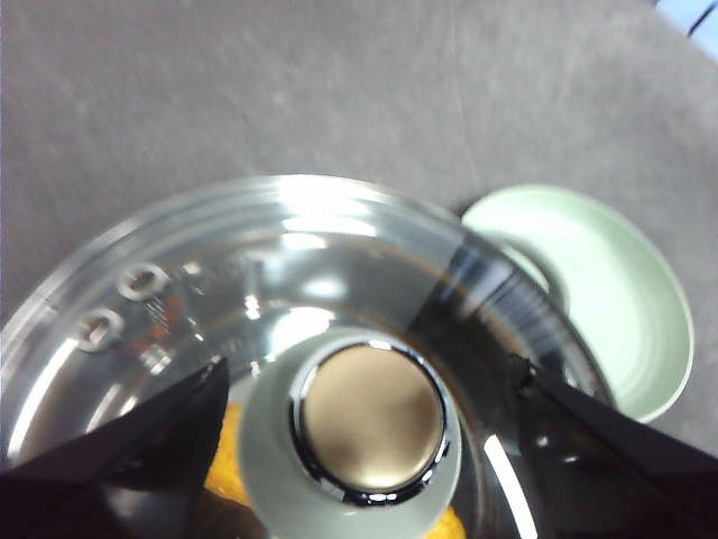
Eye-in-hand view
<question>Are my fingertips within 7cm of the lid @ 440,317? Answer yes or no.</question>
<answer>no</answer>
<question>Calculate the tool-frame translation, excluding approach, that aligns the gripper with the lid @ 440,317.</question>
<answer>3.7cm to the right, 4.0cm down</answer>
